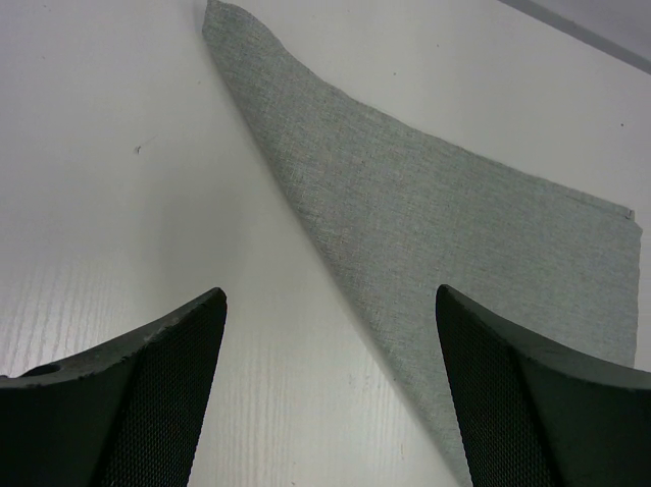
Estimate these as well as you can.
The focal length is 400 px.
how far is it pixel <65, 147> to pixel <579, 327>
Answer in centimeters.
44 centimeters

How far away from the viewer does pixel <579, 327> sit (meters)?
0.38 meters

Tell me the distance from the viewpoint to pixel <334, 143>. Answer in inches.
11 inches

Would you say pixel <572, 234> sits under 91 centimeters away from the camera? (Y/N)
Y

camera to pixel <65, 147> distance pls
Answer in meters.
0.22 meters

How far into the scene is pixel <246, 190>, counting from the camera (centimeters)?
26 centimeters

